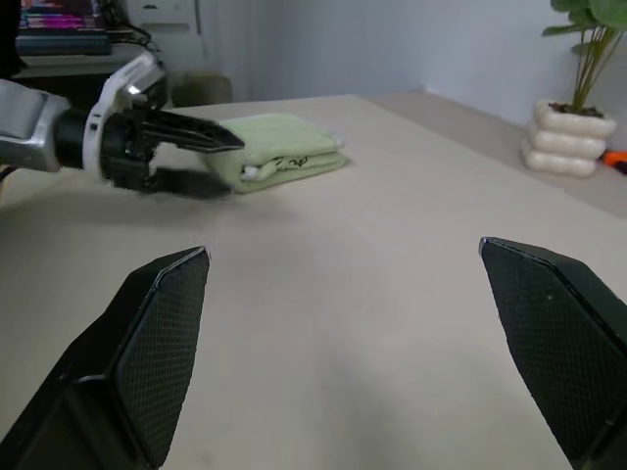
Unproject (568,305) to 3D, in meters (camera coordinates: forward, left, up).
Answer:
(0.068, -0.047, -0.013)

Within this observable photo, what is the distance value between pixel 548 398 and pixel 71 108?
0.366 meters

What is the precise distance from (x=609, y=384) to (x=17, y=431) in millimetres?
85

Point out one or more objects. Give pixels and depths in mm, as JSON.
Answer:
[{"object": "towel", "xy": [284, 158], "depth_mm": 439}]

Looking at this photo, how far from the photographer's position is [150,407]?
64 millimetres

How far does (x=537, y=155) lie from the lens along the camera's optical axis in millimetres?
524

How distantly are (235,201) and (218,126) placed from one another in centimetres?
9.5

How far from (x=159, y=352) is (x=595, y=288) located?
0.078 metres

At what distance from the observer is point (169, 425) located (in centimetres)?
7.1

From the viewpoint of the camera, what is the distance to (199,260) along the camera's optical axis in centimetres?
9.5

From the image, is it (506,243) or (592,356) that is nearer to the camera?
(592,356)

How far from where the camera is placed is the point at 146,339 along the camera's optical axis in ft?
0.211

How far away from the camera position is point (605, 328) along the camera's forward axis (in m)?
0.061

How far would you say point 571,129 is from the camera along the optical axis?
0.495m

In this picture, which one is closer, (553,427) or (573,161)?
(553,427)

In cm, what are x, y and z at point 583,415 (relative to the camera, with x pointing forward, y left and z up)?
(6.4, -4.6, -3.0)

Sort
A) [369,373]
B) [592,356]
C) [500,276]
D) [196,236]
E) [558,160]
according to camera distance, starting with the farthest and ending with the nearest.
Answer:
1. [558,160]
2. [196,236]
3. [369,373]
4. [500,276]
5. [592,356]

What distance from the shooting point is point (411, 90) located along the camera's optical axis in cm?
87.5
